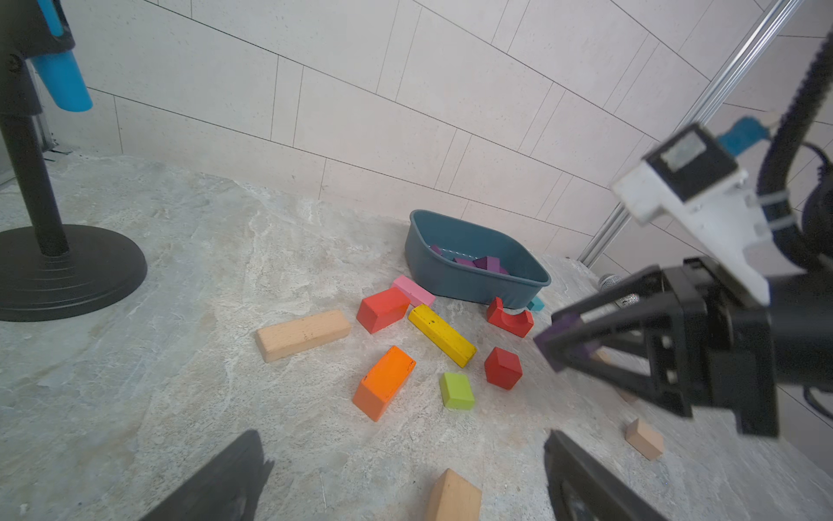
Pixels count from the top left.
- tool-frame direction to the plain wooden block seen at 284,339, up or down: down
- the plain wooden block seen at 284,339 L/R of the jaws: left
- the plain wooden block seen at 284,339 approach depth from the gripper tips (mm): 162
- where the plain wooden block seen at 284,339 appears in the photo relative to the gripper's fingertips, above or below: above
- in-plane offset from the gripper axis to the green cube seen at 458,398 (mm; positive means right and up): [54, -162]
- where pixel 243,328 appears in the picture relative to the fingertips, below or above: above
